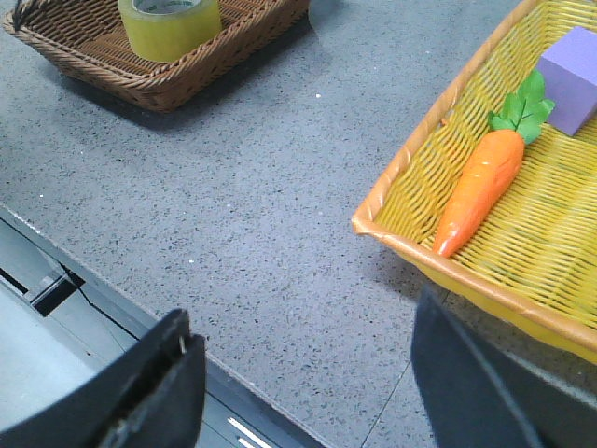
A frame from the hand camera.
With the gripper as reference, the toy carrot sits to the right.
The lateral shift required before the jaws line up with the purple block is 224 millimetres right.
Measured sideways from the fingers, the position of the yellow basket seen at (x=527, y=268) is 165 millimetres right.
